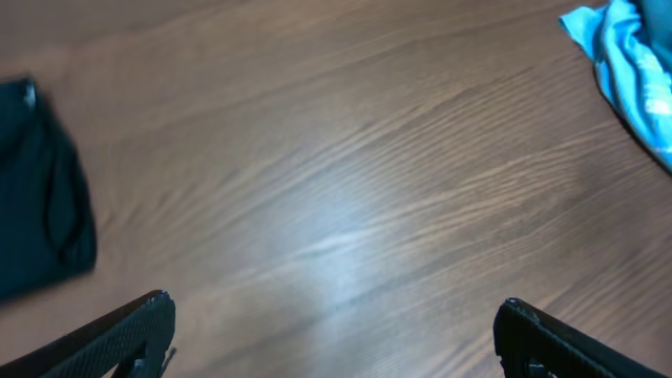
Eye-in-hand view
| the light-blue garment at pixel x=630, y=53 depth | 477 millimetres |
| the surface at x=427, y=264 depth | 399 millimetres |
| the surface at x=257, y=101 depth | 447 millimetres |
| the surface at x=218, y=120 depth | 434 millimetres |
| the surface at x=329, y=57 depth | 479 millimetres |
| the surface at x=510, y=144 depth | 459 millimetres |
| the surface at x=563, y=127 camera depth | 474 millimetres |
